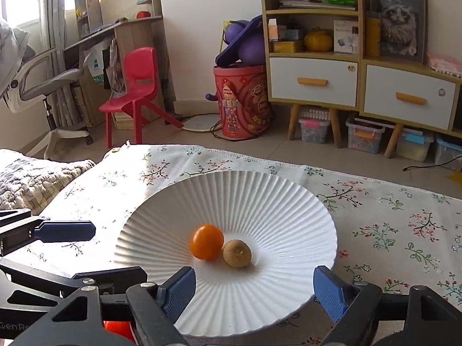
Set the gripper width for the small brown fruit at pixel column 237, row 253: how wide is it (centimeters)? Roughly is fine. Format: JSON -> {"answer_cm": 3}
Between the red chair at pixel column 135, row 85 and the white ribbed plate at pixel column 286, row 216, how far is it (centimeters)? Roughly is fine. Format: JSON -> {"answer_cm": 139}
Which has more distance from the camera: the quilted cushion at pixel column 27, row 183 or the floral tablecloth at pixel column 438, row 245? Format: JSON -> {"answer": "quilted cushion"}
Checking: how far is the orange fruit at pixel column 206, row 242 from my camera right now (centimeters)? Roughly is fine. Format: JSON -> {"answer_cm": 25}
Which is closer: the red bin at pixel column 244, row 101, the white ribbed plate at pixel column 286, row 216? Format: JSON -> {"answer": "white ribbed plate"}
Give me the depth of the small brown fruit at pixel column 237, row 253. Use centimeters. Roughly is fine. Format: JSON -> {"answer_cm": 24}
